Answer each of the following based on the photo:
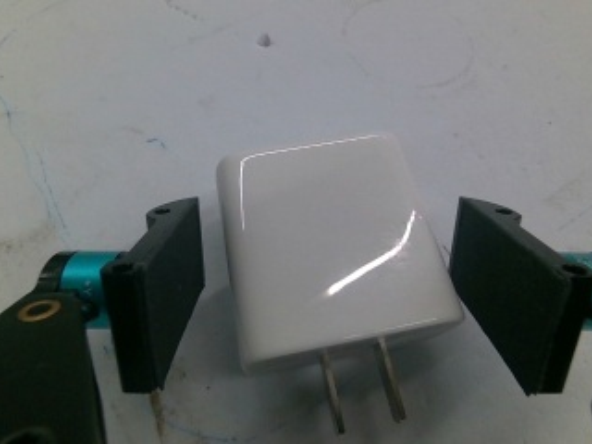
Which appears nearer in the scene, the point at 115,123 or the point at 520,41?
the point at 115,123

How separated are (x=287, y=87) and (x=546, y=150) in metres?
0.090

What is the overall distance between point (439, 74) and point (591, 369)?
104 mm

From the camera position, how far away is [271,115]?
136 mm

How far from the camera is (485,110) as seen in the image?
0.140m

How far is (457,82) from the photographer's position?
145 mm

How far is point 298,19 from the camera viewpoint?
0.158 m

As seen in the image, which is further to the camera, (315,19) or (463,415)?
(315,19)

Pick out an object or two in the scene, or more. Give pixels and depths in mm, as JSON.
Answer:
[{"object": "white charger", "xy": [330, 254], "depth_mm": 89}]

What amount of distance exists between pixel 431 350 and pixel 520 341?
33 mm

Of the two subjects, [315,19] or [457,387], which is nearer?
[457,387]

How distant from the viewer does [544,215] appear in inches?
4.81

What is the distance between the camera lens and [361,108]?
13.9 cm

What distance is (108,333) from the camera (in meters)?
0.092

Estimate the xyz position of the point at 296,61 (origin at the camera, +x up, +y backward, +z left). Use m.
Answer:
(0.059, -0.148, 0.000)

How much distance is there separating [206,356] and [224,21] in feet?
0.413

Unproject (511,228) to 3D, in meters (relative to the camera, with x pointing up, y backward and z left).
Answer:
(-0.001, -0.079, -0.043)

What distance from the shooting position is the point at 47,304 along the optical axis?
0.210 ft
